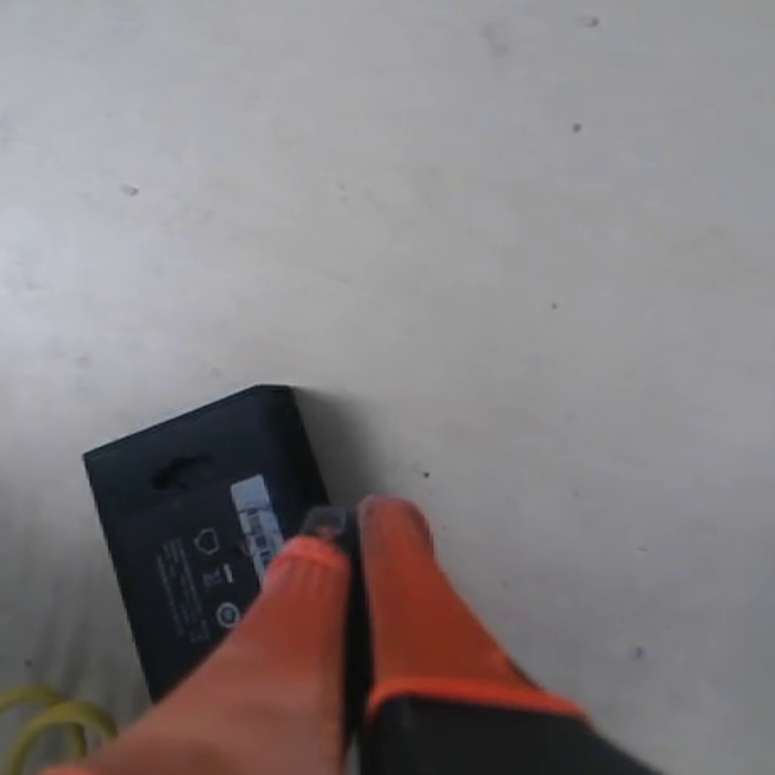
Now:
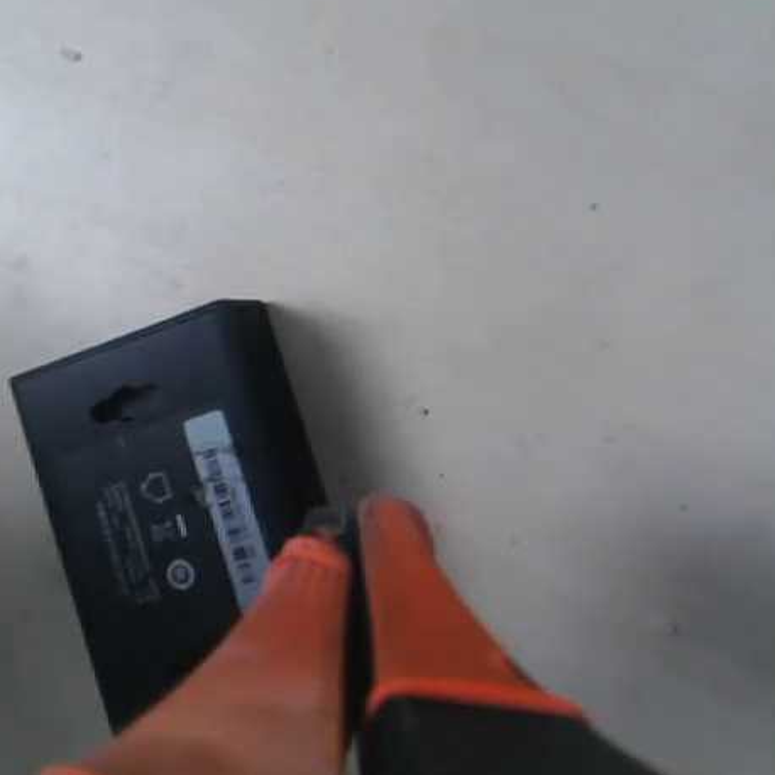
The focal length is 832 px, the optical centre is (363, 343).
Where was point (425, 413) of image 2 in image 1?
[426, 476]
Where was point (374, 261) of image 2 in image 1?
[382, 351]
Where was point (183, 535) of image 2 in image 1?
[230, 581]
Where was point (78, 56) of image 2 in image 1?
[135, 191]
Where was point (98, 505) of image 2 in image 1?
[158, 557]
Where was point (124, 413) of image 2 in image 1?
[180, 480]
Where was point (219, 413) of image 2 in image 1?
[259, 477]
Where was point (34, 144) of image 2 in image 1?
[97, 261]
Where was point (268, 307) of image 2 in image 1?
[294, 390]
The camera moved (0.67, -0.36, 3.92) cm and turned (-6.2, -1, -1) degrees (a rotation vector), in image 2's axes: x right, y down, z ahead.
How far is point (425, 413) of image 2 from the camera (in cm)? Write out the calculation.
In image 1: (426, 476)
Lens distortion: small
Without the rotation = (426, 476) rotated by (6.2, 1, 1) degrees = (438, 386)
Parallax in y = 386 - 413 = -27 px
Pixels from centre = 386 - 343 = 43 px
Depth = (focal length × move down - pixels from centre × move ahead) / parallax = (832 × (-0.36) - 43 × 3.92) / (-27) = (-299.52 - 168.56) / (-27) = -468.08 / (-27) = 17.3 cm
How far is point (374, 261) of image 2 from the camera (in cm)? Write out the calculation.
In image 1: (382, 351)
Lens distortion: small
Without the rotation = (382, 351) rotated by (6.2, 1, 1) degrees = (397, 261)
Parallax in x = 397 - 374 = 23 px
Pixels from centre = 397 - 363 = 34 px
Depth = (focal length × move right - pixels from centre × move ahead) / parallax = (832 × 0.67 - 34 × 3.92) / 23 = (557.44 - 133.28) / 23 = 424.16 / 23 = 18.4 cm
